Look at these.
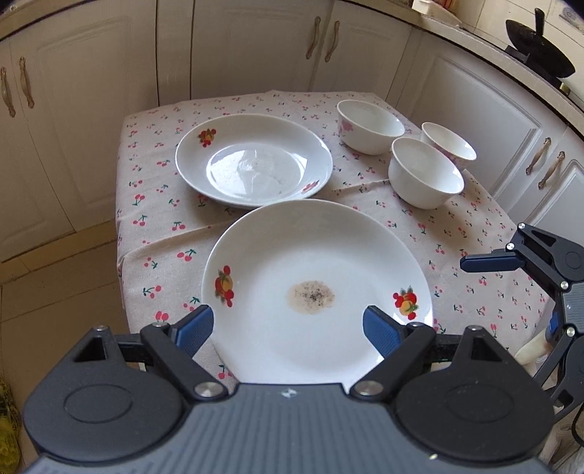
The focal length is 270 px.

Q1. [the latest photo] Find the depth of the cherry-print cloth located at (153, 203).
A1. About 26.2 cm

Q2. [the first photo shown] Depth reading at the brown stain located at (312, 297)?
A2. About 21.4 cm

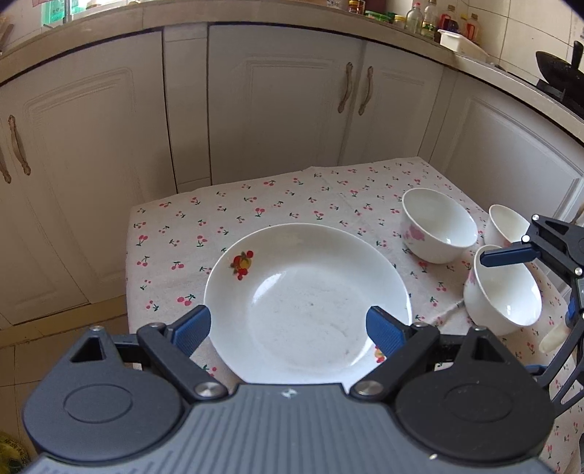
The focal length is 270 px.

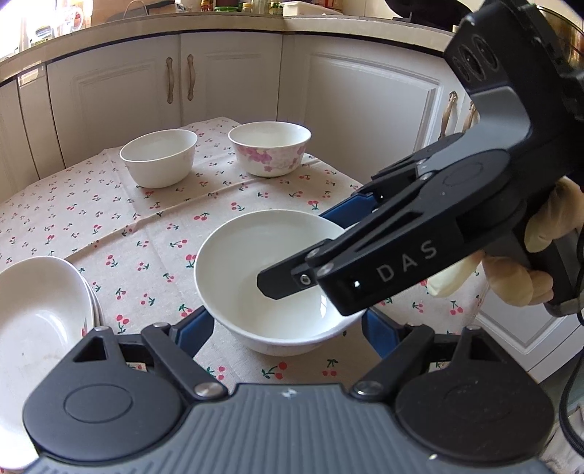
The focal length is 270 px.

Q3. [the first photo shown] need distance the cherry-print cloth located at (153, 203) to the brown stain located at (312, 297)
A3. About 18.9 cm

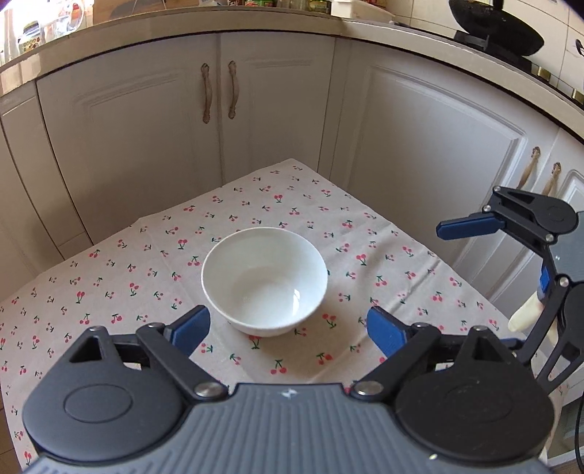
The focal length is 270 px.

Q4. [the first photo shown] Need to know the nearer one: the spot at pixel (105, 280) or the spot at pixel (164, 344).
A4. The spot at pixel (164, 344)

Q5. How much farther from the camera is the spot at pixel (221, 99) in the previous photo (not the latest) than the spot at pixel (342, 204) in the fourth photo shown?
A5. 36.5 cm

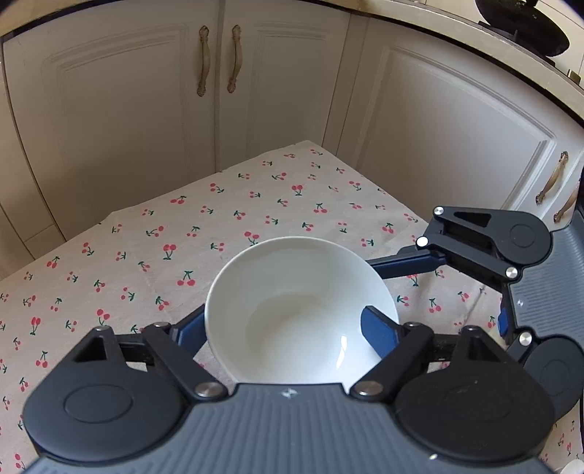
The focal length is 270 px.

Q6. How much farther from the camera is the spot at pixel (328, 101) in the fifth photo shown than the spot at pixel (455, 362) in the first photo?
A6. 62.1 cm

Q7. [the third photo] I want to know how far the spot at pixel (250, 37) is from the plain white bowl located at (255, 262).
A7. About 81.6 cm

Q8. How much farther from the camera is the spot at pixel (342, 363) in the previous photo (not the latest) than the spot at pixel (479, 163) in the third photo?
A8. 14.5 cm

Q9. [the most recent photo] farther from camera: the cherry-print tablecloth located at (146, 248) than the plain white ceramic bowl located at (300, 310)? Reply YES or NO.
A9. YES

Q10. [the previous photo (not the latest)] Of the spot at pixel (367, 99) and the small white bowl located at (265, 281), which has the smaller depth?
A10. The small white bowl located at (265, 281)

